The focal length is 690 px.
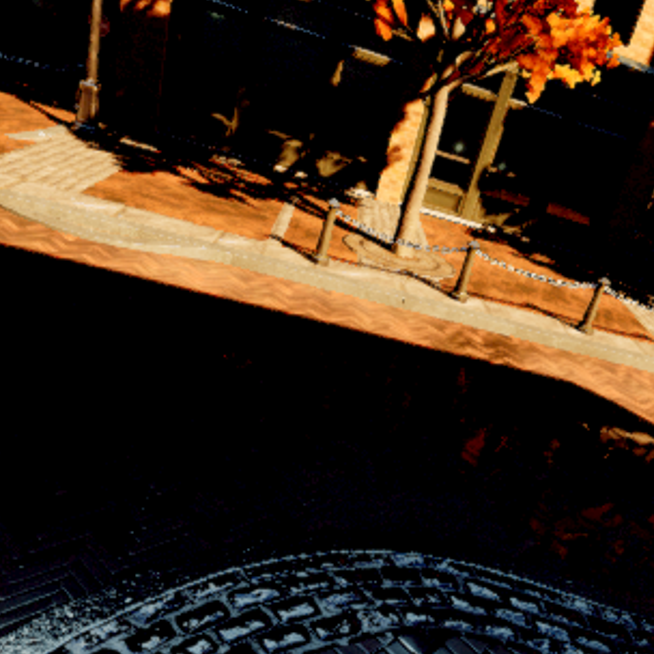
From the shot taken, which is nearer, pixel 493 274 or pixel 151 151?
pixel 493 274

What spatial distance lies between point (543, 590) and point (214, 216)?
7712mm

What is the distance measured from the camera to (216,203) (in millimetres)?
11274

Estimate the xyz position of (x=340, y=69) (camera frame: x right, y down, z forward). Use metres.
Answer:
(0.42, -4.95, 14.29)

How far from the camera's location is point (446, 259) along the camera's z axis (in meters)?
11.8

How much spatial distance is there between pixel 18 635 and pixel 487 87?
43.9ft

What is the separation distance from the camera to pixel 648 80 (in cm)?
1358

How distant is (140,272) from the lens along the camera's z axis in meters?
8.24

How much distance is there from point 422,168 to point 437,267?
153cm

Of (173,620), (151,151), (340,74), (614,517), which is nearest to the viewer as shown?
(173,620)

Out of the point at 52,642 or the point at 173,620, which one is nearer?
the point at 52,642

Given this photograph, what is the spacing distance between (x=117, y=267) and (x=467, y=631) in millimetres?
5814

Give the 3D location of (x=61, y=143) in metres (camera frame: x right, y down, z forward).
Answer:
(-4.05, -2.82, 12.17)

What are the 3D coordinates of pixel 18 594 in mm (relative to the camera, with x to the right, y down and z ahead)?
(-1543, 1386, 3678)

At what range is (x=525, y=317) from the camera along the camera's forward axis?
32.2 ft

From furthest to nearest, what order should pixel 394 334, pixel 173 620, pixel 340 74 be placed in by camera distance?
pixel 340 74
pixel 394 334
pixel 173 620

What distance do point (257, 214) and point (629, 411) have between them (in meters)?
6.45

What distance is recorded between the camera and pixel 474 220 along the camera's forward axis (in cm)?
1508

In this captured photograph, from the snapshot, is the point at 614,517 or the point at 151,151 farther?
the point at 151,151

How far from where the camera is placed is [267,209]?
38.7 feet

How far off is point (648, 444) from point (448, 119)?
927 cm

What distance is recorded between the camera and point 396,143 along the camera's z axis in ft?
47.3

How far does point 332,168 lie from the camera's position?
14.9 meters
